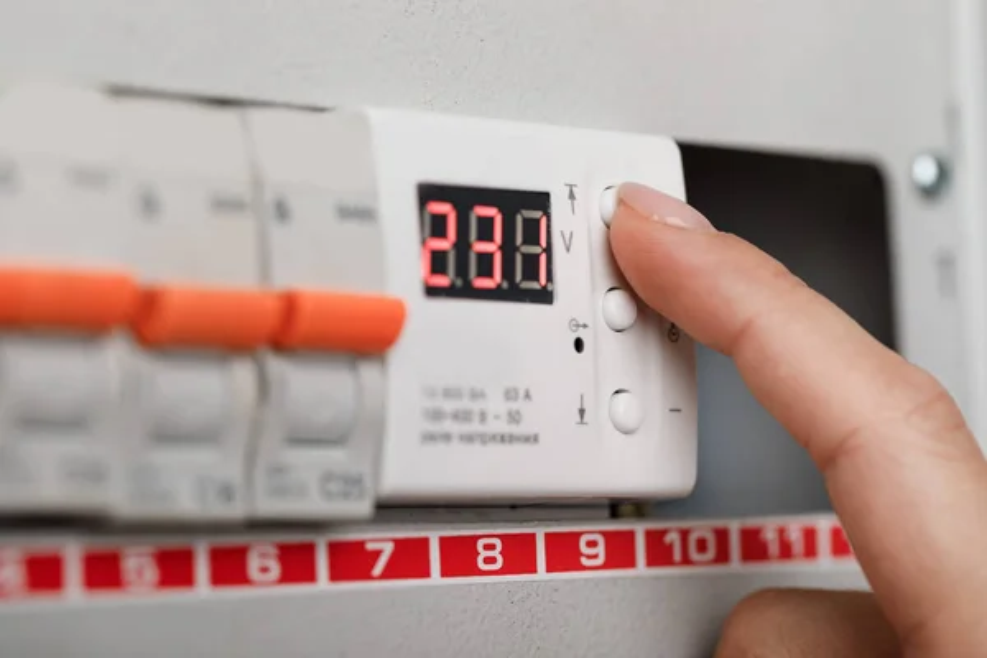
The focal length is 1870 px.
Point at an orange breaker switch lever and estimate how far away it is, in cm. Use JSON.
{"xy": [206, 318], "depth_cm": 25.3}
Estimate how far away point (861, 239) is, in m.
0.332
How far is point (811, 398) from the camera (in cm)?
28.3
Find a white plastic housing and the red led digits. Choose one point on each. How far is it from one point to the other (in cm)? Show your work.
White plastic housing: pixel (206, 254), depth: about 25.8 cm
Red led digits: pixel (486, 244), depth: about 28.3 cm
Difference across the image: about 3.9 cm
Depth difference = 28.3 - 25.8 = 2.5 cm
Total distance = sqrt(difference across the image^2 + depth difference^2) = sqrt(3.9^2 + 2.5^2) = 4.6 cm
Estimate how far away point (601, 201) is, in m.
0.295
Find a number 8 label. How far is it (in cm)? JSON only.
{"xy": [487, 555], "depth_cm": 28.9}
